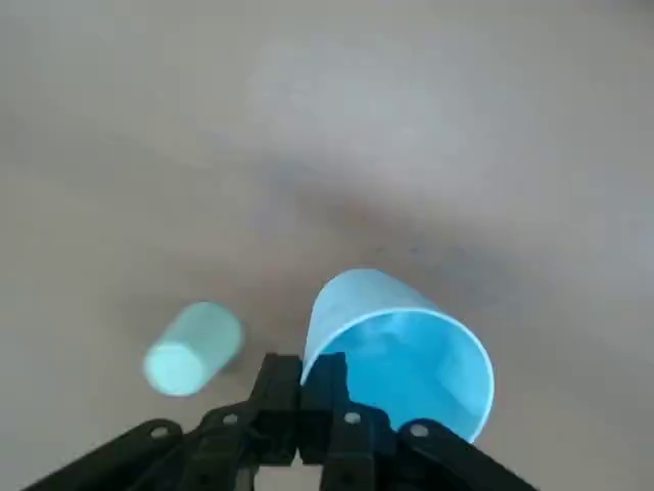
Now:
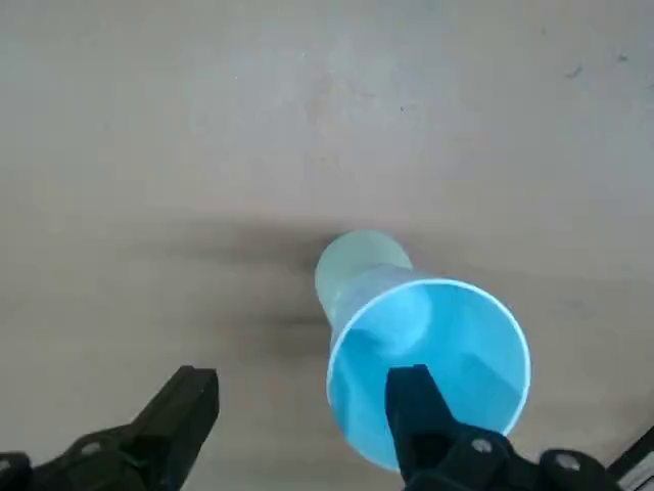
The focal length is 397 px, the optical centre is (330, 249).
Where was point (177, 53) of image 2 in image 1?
[123, 160]
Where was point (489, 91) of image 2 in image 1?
[318, 242]
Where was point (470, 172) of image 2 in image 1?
[294, 290]
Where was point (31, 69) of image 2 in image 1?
[35, 144]
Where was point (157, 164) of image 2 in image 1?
[96, 222]
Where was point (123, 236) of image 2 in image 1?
[65, 258]
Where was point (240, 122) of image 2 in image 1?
[152, 213]
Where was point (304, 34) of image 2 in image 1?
[203, 171]
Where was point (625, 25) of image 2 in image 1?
[420, 228]
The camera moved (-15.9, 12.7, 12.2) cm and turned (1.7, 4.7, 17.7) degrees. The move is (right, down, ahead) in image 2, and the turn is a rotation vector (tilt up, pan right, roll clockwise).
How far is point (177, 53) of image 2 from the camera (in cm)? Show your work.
In image 1: (123, 160)
Lens distortion: small
Without the rotation = (123, 160) rotated by (-1.7, -4.7, -17.7) degrees = (64, 243)
Parallax in y = 243 - 53 = 190 px
Pixels from centre = 243 - 249 = -6 px
Depth = (focal length · move down - pixels from centre · move ahead) / parallax = (397 · 12.7 - (-6) · 12.2) / 190 = (5041.9 - (-73.2)) / 190 = 5115.1 / 190 = 26.9 cm
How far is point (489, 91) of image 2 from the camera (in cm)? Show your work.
In image 1: (318, 242)
Lens distortion: small
Without the rotation = (318, 242) rotated by (-1.7, -4.7, -17.7) degrees = (286, 263)
Parallax in x = 286 - 489 = -203 px
Pixels from centre = 286 - 330 = -44 px
Depth = (focal length · move right - pixels from centre · move ahead) / parallax = (397 · (-15.9) - (-44) · 12.2) / (-203) = (-6312.3 - (-536.8)) / (-203) = -5775.5 / (-203) = 28.5 cm
